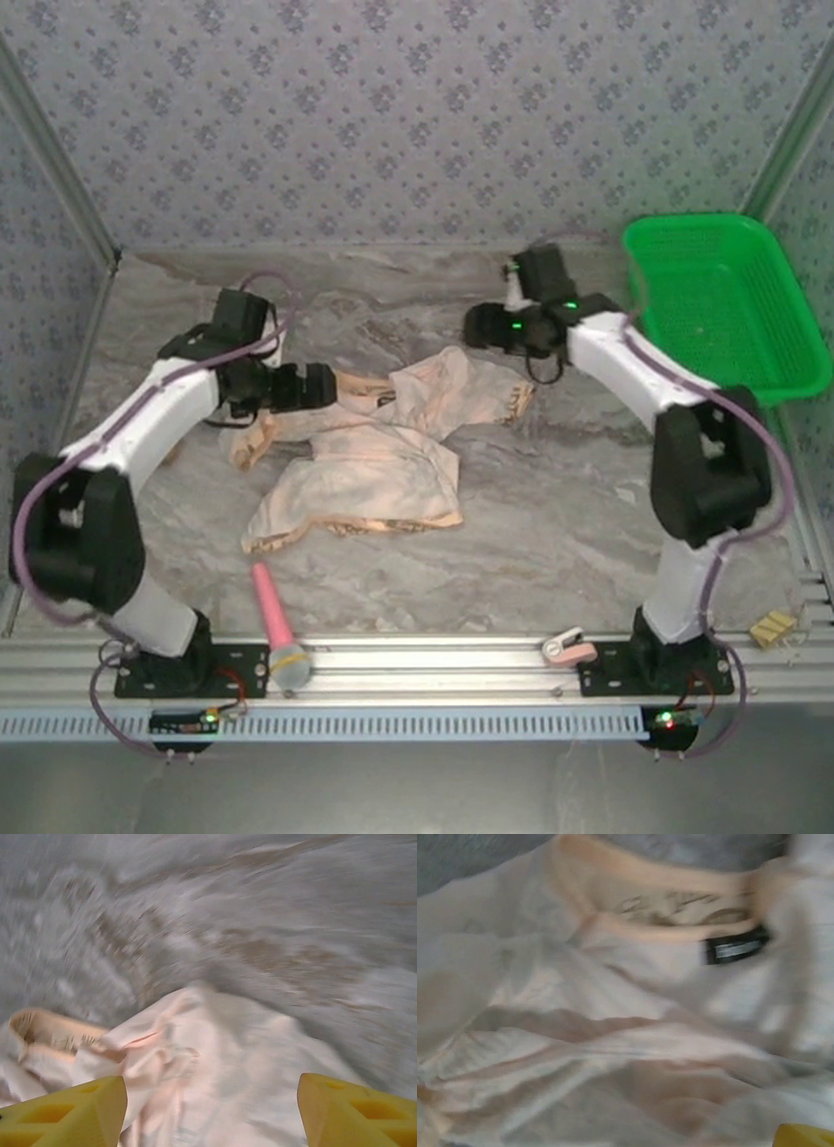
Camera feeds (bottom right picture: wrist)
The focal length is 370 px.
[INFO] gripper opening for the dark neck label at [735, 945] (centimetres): 1.5
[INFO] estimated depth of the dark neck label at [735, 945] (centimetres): 22.0
